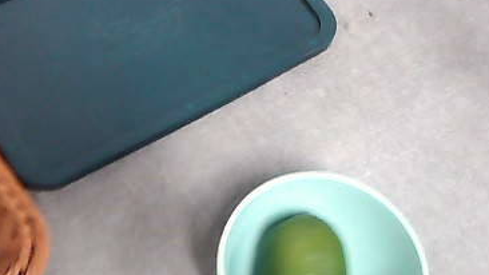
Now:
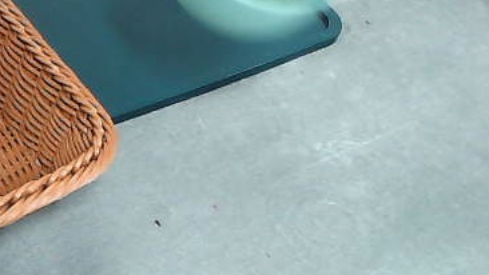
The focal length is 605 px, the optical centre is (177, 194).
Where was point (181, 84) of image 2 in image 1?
[142, 127]
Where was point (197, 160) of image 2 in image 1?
[157, 222]
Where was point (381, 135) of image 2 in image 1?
[371, 170]
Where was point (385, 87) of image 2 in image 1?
[383, 104]
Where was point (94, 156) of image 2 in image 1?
[21, 273]
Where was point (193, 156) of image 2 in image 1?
[153, 217]
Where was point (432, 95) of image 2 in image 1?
[439, 110]
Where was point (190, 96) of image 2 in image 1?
[153, 140]
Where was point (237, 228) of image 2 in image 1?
out of view
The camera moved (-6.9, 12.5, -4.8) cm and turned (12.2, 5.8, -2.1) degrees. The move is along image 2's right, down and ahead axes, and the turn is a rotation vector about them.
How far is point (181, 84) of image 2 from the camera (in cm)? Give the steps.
Same point in image 1: (142, 127)
Lens distortion: small
Corrected for the turn = (142, 127) rotated by (-12.2, -5.8, 2.1) degrees = (80, 254)
Parallax in y = 254 - 84 = 170 px
Pixels from centre = 254 - 194 = 60 px
Depth = (focal length × move down - pixels from centre × move ahead) / parallax = (605 × 12.5 - 60 × (-4.8)) / 170 = (7562.5 - (-288)) / 170 = 7850.5 / 170 = 46.2 cm
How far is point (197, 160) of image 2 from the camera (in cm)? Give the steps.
Same point in image 1: (157, 222)
Lens distortion: small
Corrected for the turn = (157, 222) rotated by (-12.2, -5.8, 2.1) degrees = (90, 353)
Parallax in y = 353 - 160 = 193 px
Pixels from centre = 353 - 194 = 159 px
Depth = (focal length × move down - pixels from centre × move ahead) / parallax = (605 × 12.5 - 159 × (-4.8)) / 193 = (7562.5 - (-763.2)) / 193 = 8325.7 / 193 = 43.1 cm
